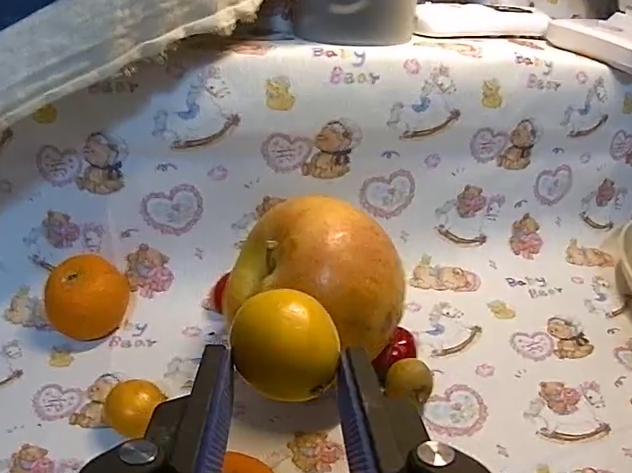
point-to-point distance the lamp at x=622, y=40–the yellow fruit at x=283, y=339: 13.1 inches
gripper opening for the yellow fruit at x=283, y=339: 1.1 inches
the lamp at x=622, y=40 depth estimate: 10.6 inches
